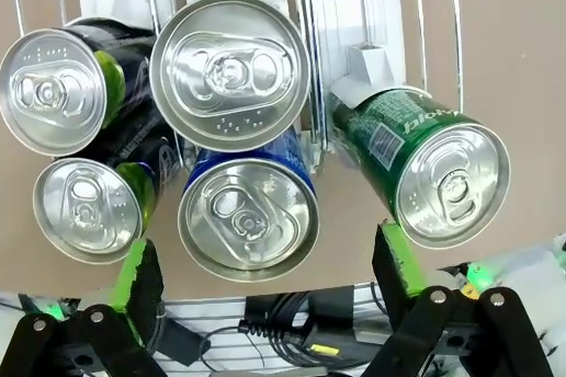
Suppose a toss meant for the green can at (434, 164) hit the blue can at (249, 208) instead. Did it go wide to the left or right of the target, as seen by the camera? Left
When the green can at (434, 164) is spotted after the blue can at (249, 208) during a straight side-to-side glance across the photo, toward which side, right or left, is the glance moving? Right
